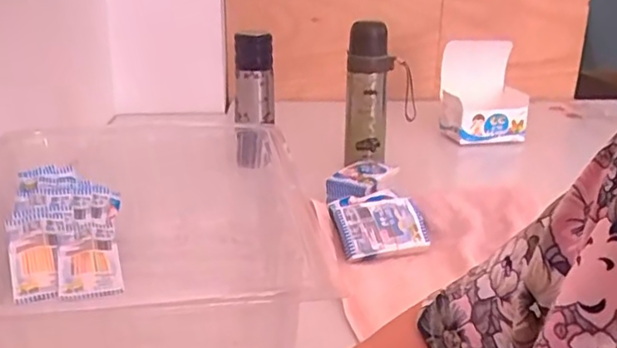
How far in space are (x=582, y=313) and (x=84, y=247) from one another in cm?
57.0

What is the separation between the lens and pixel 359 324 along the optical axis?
0.570 meters

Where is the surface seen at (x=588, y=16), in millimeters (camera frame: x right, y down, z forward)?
(701, -395, 1481)

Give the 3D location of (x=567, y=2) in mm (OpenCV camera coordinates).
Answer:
(643, -424, 1467)

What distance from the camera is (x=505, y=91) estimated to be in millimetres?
1206

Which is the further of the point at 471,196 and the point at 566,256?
the point at 471,196

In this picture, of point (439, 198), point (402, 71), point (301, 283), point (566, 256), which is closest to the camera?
point (566, 256)

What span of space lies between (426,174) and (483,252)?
496 mm

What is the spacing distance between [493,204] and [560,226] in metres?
0.514

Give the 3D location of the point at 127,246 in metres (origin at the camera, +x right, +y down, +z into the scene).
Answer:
(-0.221, 0.088, 0.721)

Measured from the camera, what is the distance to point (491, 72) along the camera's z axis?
1.210 meters

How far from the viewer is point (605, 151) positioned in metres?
0.283

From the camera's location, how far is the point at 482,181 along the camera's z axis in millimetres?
1231

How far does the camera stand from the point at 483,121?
3.694ft

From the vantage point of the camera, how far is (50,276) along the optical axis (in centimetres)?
64.9

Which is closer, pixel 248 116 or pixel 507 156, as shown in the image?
pixel 248 116

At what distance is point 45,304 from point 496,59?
3.128 feet

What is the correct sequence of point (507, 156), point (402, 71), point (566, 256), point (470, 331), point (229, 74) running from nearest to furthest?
point (566, 256) < point (470, 331) < point (402, 71) < point (507, 156) < point (229, 74)

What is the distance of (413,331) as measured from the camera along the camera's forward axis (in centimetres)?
34.9

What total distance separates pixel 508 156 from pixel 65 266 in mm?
892

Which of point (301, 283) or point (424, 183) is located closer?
point (301, 283)

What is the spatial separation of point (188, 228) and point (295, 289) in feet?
1.408

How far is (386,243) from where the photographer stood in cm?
69.9
